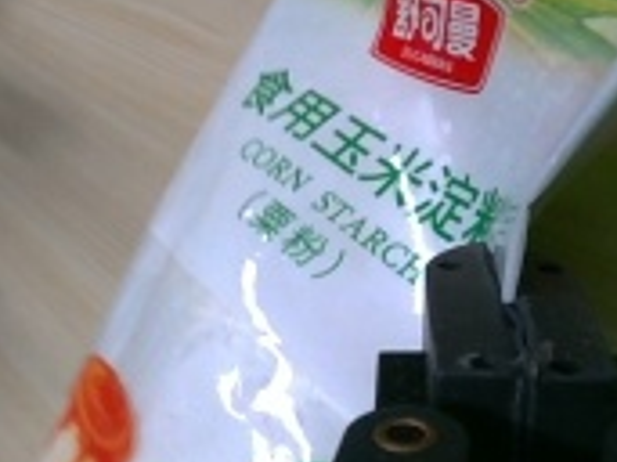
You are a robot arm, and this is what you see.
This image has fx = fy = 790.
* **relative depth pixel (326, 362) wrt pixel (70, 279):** -0.134 m
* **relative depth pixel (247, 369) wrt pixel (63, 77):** -0.175 m
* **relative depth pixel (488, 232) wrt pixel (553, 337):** 0.027 m
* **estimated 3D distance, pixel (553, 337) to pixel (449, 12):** 0.061 m
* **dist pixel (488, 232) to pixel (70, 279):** 0.179 m
